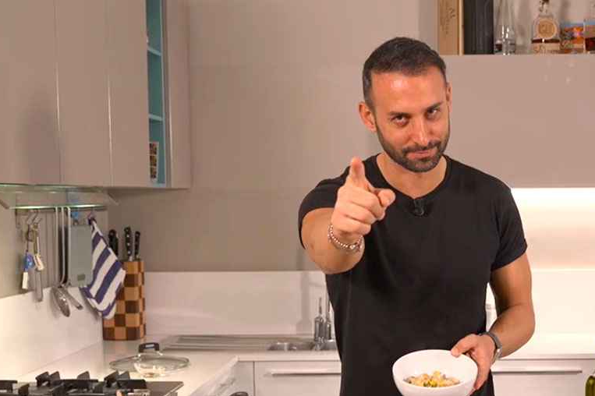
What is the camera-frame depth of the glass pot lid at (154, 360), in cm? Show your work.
Edges: (110, 364), (189, 363)
Real span across the line of sight ≈ 26.8 cm
Apparent span = √((189 − 110)² + (364 − 363)²) = 79 px
Focal length ≈ 1110 px
Depth = focal length × real span / apparent span = 1110 × 26.8 / 79 = 376.6 cm
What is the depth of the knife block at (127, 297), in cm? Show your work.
Edges: (125, 261), (124, 341)
Real span across the line of sight ≈ 32.1 cm
Apparent span = √((125 − 124)² + (341 − 261)²) = 80 px
Depth = focal length × real span / apparent span = 1110 × 32.1 / 80 = 445.4 cm
